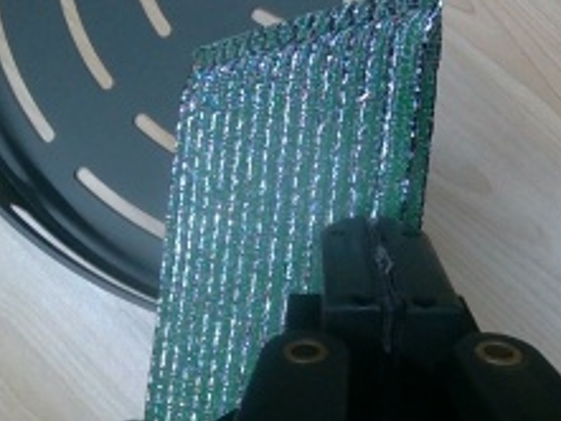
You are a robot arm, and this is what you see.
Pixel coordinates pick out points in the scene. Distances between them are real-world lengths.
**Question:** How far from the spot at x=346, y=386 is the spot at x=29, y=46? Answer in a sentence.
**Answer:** In the real scene, the spot at x=29, y=46 and the spot at x=346, y=386 are separated by 29.1 centimeters, point to point.

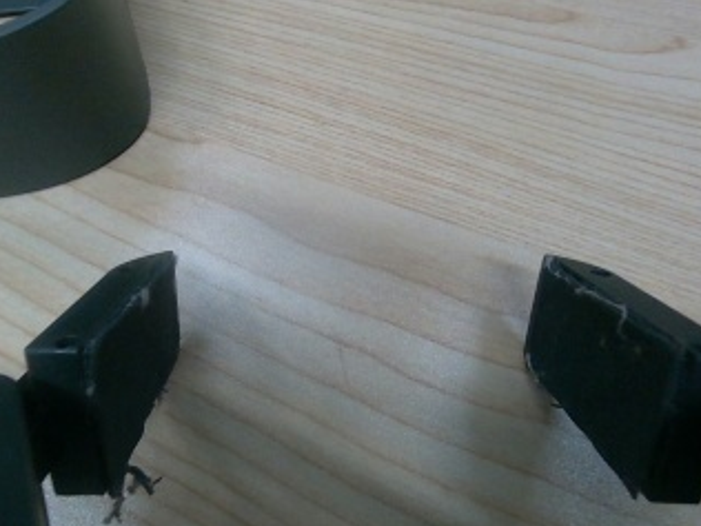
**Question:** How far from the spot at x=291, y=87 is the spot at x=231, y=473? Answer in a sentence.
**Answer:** In the real scene, the spot at x=231, y=473 and the spot at x=291, y=87 are separated by 10.5 centimeters, point to point.

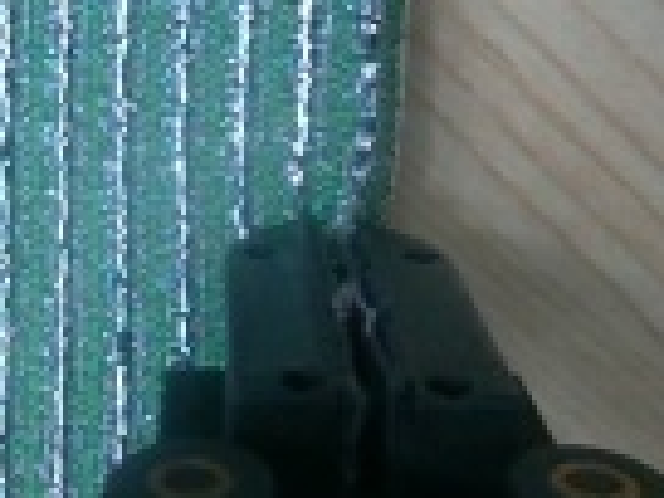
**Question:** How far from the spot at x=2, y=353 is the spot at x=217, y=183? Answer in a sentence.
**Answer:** In the real scene, the spot at x=217, y=183 and the spot at x=2, y=353 are separated by 3.1 centimeters, point to point.

